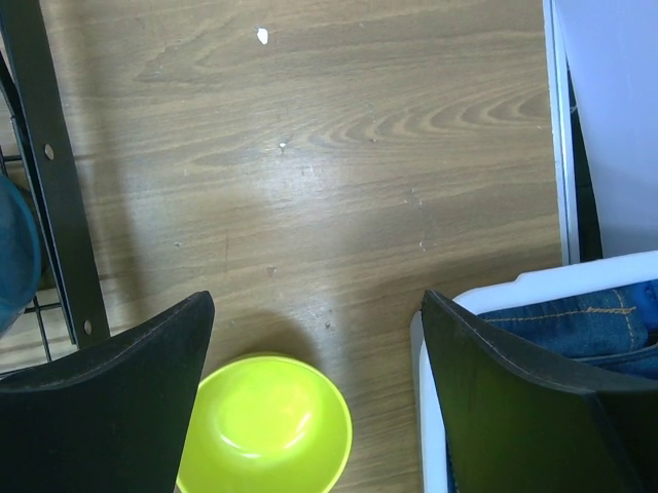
quick check: point (26, 335) or point (207, 325) closer to cam?
A: point (26, 335)
B: point (207, 325)
B
For this image, determine the depth of point (529, 83).
A: 0.173 m
B: 0.321 m
C: 0.596 m
B
Please compare point (270, 65) and point (539, 296) and say which is nearer to the camera.
A: point (270, 65)
B: point (539, 296)
B
How far does the camera sit from point (179, 133)?
A: 0.270 m
B: 0.423 m
C: 0.663 m
D: 1.038 m
A
Looking at this photo, what's the depth of point (632, 228)?
A: 0.185 m
B: 0.368 m
B
I want to know how far point (539, 296) is from point (207, 325).
A: 1.585 m
B: 0.176 m
C: 0.763 m
D: 0.367 m
B
